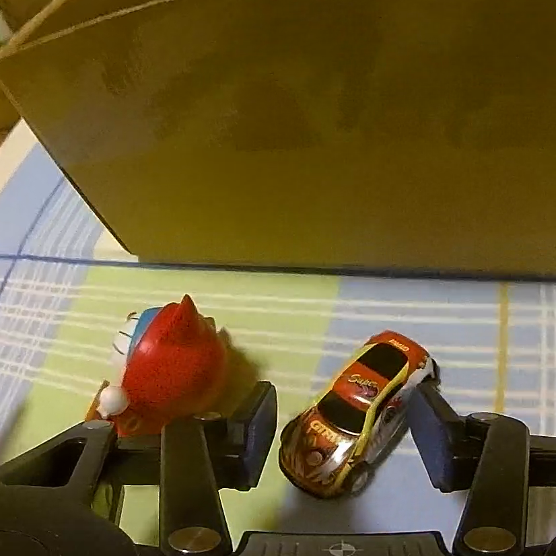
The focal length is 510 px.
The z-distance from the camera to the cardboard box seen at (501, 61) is 5 inches.
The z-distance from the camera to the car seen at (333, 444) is 6 inches.
